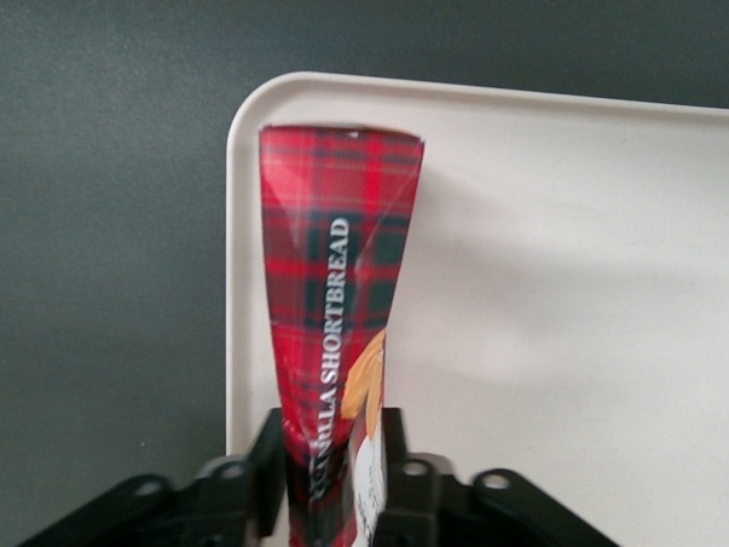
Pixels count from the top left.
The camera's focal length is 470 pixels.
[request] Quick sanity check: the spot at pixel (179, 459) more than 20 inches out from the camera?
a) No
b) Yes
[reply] a
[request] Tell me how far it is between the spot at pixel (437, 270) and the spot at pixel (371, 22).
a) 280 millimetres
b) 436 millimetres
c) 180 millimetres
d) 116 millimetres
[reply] d
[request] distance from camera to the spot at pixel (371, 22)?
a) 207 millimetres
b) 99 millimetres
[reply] a
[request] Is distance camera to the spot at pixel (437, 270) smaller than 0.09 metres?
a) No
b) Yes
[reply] a
